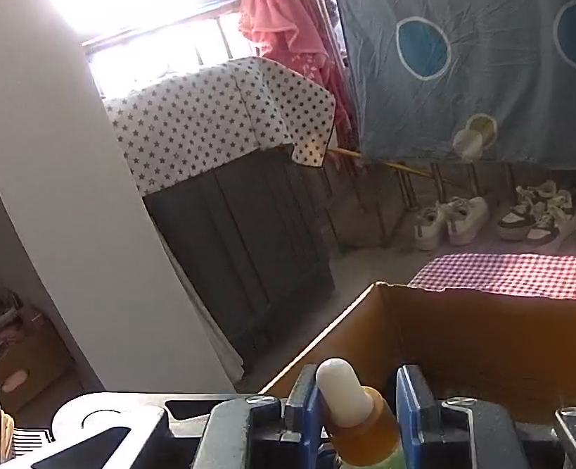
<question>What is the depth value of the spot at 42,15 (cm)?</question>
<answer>Roughly 87 centimeters.</answer>
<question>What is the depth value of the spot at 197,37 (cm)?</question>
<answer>Roughly 181 centimeters.</answer>
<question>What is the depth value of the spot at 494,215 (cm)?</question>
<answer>Roughly 160 centimeters.</answer>
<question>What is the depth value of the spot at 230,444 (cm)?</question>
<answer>Roughly 8 centimeters.</answer>
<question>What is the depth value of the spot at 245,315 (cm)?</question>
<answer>Roughly 132 centimeters.</answer>
